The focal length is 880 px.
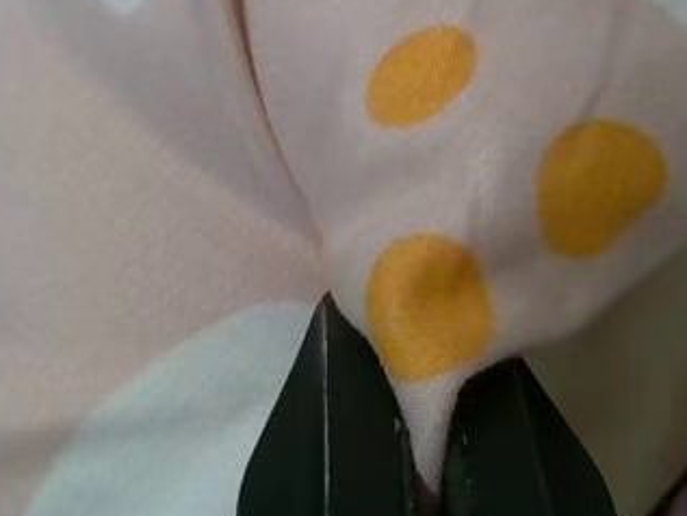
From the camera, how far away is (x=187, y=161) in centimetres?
12.6

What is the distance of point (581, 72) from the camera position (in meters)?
0.079

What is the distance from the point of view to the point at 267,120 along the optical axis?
4.35 inches

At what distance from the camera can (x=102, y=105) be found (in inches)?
5.32

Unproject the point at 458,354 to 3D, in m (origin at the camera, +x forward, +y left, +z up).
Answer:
(0.075, -0.010, -0.008)

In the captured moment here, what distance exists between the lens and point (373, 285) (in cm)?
7.8

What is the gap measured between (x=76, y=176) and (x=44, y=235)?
11 mm

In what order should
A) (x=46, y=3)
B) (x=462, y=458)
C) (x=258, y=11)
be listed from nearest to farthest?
(x=462, y=458)
(x=258, y=11)
(x=46, y=3)

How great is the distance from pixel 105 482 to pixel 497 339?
71mm

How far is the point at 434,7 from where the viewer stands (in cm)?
8.5

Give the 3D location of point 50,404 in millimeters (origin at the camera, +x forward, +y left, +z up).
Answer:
(132, 43, -22)

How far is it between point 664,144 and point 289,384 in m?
0.041

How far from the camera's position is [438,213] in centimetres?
7.8

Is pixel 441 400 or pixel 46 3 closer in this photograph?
pixel 441 400

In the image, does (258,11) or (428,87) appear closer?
(428,87)

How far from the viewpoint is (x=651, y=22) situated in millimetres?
81

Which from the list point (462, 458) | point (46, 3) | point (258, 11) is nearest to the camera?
point (462, 458)

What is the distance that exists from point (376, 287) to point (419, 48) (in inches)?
0.97

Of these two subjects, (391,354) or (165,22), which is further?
(165,22)

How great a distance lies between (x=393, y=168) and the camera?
0.082m

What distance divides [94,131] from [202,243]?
0.095ft

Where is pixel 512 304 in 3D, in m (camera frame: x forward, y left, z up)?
(0.077, -0.015, -0.004)

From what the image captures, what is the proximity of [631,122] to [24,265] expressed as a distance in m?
0.099
